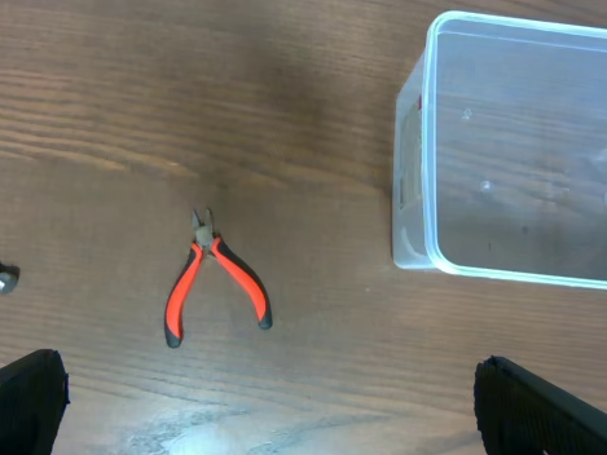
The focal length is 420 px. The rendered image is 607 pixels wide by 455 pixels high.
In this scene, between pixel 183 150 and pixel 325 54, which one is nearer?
pixel 183 150

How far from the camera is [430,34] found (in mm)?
296

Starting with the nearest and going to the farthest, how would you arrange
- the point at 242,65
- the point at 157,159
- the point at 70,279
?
1. the point at 70,279
2. the point at 157,159
3. the point at 242,65

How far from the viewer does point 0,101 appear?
13.21 inches

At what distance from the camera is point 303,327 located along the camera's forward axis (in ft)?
1.119

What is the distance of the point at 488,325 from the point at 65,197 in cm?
36.9

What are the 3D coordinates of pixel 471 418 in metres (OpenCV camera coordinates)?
(0.135, 0.155, 0.349)

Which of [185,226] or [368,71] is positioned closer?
[185,226]

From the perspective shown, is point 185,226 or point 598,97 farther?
point 598,97

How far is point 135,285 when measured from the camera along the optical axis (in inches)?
12.83

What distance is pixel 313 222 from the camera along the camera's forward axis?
0.359m

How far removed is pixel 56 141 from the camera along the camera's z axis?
33.7cm

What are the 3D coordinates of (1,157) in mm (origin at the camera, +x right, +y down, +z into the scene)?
(-250, -58, 327)

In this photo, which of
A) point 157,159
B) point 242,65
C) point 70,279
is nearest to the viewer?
point 70,279

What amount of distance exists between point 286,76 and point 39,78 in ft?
0.707

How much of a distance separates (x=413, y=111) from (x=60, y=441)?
1.178ft

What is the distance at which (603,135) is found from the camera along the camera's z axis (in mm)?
419

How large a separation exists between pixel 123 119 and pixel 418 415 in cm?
34.7

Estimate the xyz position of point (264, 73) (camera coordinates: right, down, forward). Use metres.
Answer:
(-0.036, -0.140, 0.378)

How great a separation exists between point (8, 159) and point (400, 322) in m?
0.352

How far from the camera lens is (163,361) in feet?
1.046

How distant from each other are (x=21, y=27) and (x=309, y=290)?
13.45 inches

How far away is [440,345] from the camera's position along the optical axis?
35.6 cm
